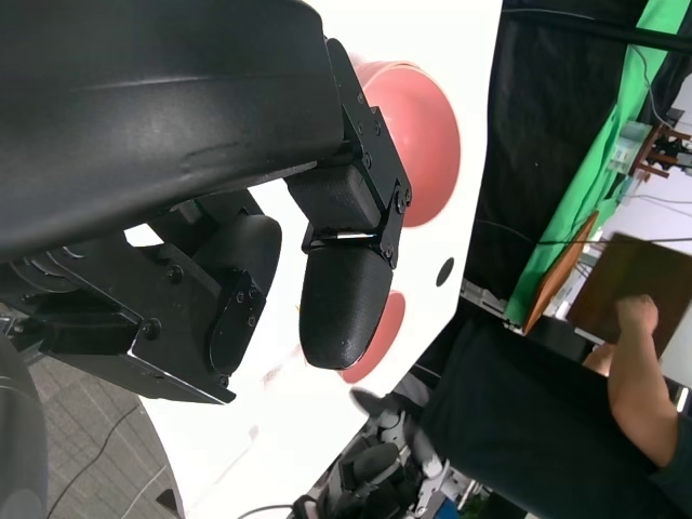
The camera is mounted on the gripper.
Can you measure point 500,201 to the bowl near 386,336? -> Approx. 25.7 inches
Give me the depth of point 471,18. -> Approx. 18.0 inches
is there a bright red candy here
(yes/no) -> No
